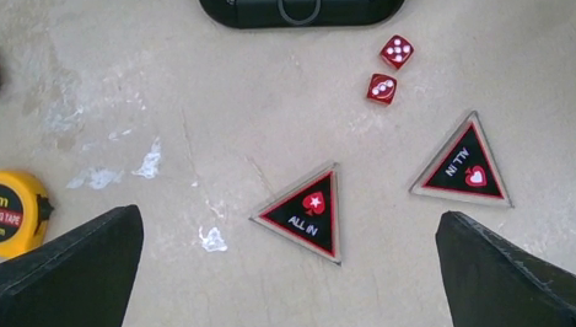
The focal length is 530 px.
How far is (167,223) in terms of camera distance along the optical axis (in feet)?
1.241

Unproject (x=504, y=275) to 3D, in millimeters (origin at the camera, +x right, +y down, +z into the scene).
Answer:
(40, 21, 97)

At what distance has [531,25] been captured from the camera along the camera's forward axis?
1.166 ft

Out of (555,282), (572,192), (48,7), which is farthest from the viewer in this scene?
(48,7)

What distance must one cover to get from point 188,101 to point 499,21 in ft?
0.737

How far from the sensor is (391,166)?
365 mm

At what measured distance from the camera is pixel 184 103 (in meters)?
0.375

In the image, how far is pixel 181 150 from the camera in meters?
0.376

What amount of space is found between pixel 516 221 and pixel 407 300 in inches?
3.65

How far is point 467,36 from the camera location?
359 millimetres

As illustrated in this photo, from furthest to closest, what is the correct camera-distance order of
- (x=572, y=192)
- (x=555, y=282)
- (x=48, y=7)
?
(x=48, y=7)
(x=572, y=192)
(x=555, y=282)

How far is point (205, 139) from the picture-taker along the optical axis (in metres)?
0.375

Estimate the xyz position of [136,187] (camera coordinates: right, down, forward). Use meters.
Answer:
(-0.106, 0.016, 0.379)

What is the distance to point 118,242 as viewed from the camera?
133 mm

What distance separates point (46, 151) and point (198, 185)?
112 millimetres

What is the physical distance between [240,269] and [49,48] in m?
0.207

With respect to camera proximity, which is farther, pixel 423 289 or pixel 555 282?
pixel 423 289

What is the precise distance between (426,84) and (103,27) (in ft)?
0.761

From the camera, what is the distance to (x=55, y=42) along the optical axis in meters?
0.381

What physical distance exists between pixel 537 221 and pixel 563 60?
0.113m

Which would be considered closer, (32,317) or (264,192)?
(32,317)

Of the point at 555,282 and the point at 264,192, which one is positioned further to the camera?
the point at 264,192

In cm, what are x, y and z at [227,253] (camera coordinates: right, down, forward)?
(-4.1, 6.2, 37.5)
